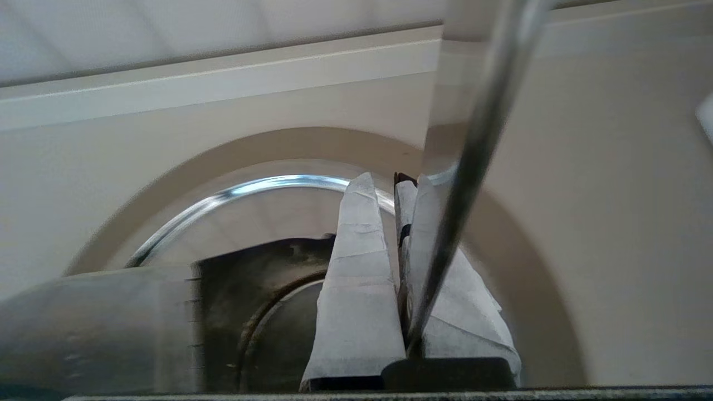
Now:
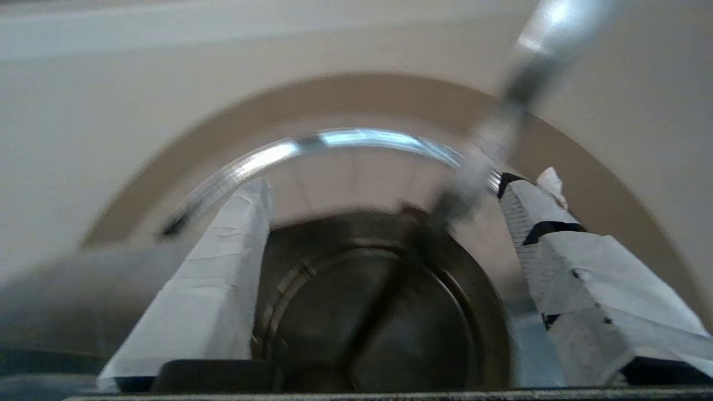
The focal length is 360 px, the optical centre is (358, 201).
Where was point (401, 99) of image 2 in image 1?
[338, 147]
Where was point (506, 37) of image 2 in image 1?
[427, 92]
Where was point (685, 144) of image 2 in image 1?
[571, 177]
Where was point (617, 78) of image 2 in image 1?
[518, 124]
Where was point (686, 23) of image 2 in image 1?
[572, 78]
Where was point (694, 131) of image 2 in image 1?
[578, 166]
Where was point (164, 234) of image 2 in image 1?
[135, 267]
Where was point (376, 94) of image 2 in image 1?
[317, 143]
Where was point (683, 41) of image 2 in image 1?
[570, 92]
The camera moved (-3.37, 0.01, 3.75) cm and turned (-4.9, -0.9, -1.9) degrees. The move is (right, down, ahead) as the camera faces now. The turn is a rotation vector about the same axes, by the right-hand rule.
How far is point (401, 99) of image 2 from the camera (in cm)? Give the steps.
Same point in image 1: (338, 147)
Lens distortion: small
Corrected for the turn = (338, 147) rotated by (4.9, 0.9, 1.9) degrees = (346, 115)
Shift in x = 346 - 401 = -55 px
Pixels from centre = 346 - 358 = -12 px
Depth = (focal length * move right - pixels from centre * move ahead) / shift = (360 * (-3.37) - (-12) * 3.75) / (-55) = (-1213.2 - (-45)) / (-55) = -1168.2 / (-55) = 21.2 cm
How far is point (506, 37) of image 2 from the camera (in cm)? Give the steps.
Same point in image 1: (427, 92)
Lens distortion: small
Corrected for the turn = (427, 92) rotated by (4.9, 0.9, 1.9) degrees = (439, 60)
Shift in x = 439 - 506 = -67 px
Pixels from centre = 439 - 358 = 81 px
Depth = (focal length * move right - pixels from centre * move ahead) / shift = (360 * (-3.37) - 81 * 3.75) / (-67) = (-1213.2 - 303.75) / (-67) = -1516.95 / (-67) = 22.6 cm
